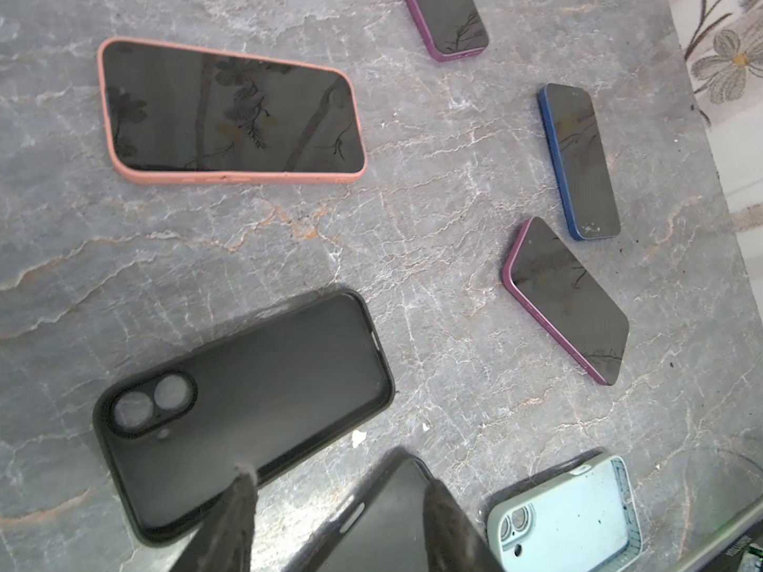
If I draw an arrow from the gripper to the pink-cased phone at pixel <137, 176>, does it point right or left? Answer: left
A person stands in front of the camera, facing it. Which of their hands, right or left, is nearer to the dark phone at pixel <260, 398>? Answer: right
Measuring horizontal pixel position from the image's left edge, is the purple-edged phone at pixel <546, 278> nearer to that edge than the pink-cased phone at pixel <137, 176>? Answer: no
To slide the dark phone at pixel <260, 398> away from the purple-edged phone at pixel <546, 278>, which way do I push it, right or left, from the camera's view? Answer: left
